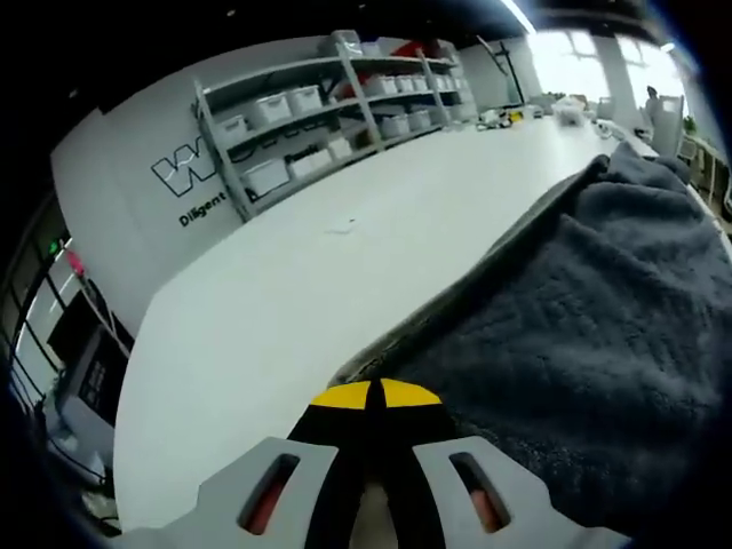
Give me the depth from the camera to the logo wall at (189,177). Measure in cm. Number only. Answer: 171.1
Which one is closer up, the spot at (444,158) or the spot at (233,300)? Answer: spot at (233,300)
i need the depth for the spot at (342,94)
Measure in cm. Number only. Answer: 243.7
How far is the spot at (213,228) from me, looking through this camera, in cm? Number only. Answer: 200.1
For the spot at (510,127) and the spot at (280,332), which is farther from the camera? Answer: spot at (510,127)
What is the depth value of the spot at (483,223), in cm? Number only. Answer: 22.5
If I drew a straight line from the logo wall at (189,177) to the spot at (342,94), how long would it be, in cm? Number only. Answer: 205.9
